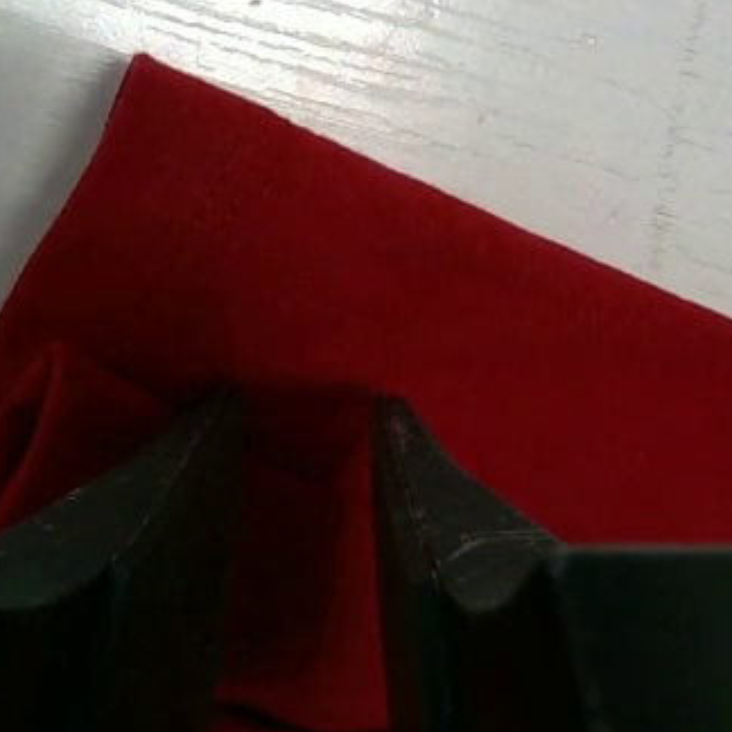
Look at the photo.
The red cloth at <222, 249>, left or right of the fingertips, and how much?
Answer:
left by 1.2 cm
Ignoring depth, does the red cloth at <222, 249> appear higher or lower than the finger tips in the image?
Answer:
higher
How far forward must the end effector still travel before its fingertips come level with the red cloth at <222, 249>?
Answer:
1.4 cm
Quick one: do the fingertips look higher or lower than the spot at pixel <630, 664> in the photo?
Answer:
higher
